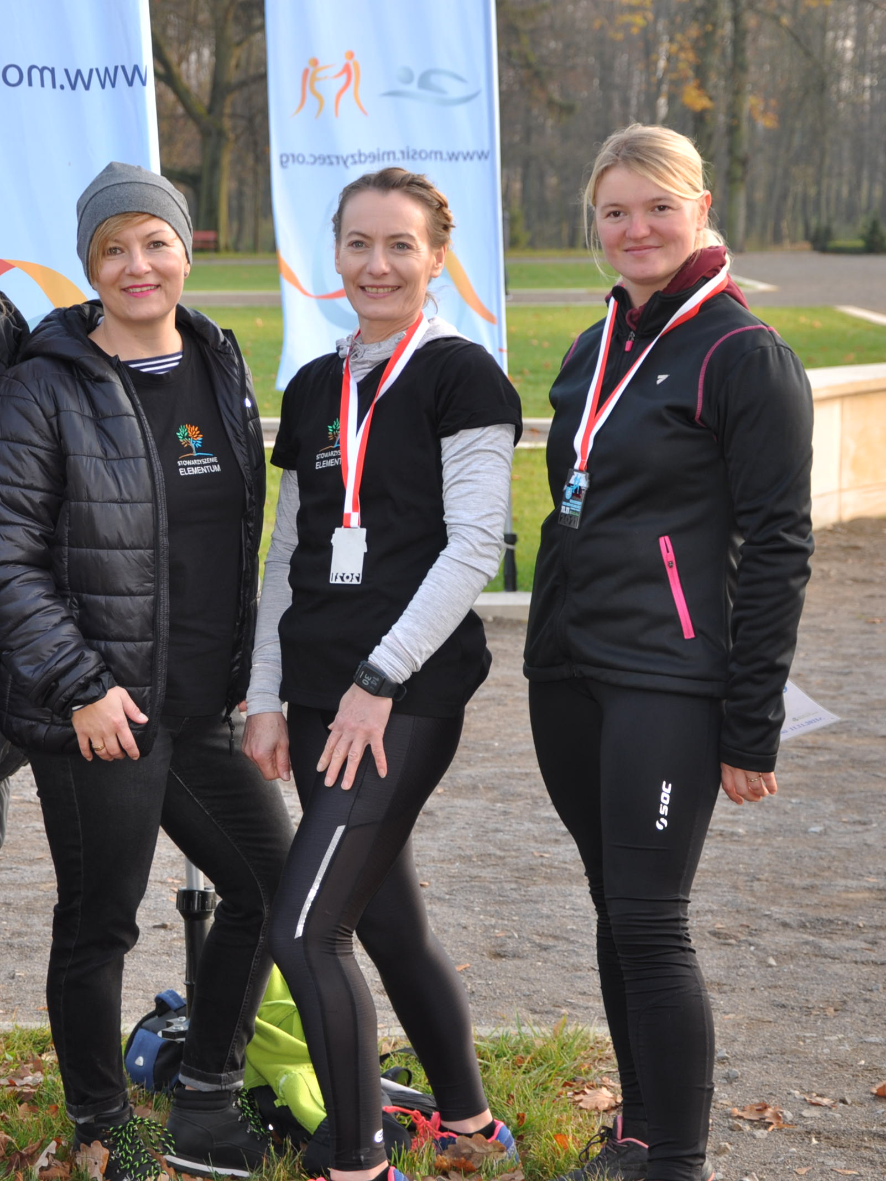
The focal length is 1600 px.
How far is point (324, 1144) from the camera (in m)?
3.34
